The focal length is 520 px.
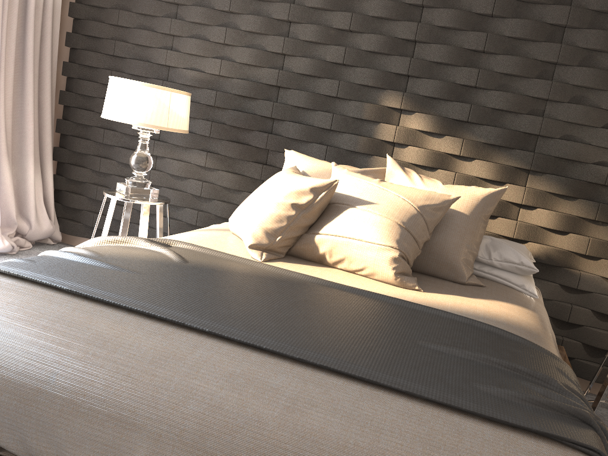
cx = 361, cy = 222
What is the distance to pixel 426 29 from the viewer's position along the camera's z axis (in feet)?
9.87

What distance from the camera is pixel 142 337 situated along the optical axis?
1.30 metres

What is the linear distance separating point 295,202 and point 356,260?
346 mm

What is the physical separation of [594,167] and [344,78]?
153 centimetres

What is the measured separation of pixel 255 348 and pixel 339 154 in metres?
2.02

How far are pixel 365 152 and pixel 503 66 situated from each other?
92 cm

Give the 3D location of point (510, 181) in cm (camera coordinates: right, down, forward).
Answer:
(86, -24, 299)

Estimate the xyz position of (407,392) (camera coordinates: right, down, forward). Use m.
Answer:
(0.11, 0.40, 1.24)

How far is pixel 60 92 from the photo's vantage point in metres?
3.64

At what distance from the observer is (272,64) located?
3278 millimetres

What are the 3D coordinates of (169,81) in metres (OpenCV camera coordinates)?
(-1.28, -0.94, 3.48)

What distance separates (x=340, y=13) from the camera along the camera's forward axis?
10.3 ft

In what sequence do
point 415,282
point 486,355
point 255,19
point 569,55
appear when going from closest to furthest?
point 486,355, point 415,282, point 569,55, point 255,19

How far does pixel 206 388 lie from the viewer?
3.88ft

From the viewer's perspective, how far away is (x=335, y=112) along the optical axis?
3224 mm

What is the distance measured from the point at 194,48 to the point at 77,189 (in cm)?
135

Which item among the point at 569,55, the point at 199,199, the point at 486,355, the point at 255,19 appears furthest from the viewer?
the point at 199,199

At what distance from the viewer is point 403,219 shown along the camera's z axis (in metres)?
2.18

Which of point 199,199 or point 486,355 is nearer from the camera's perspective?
point 486,355

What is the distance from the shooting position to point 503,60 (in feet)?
9.60

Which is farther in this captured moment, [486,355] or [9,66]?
[9,66]

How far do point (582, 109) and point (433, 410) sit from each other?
2.20 metres

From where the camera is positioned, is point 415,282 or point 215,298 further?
point 415,282
